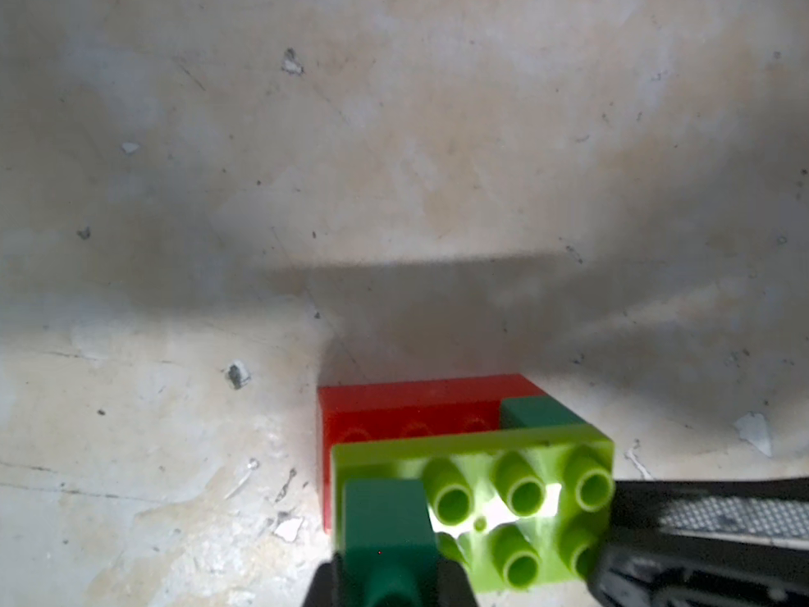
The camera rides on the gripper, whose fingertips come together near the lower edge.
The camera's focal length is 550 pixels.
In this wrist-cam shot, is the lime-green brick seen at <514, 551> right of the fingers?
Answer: yes
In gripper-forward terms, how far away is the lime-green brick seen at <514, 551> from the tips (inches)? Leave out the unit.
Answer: 0.7
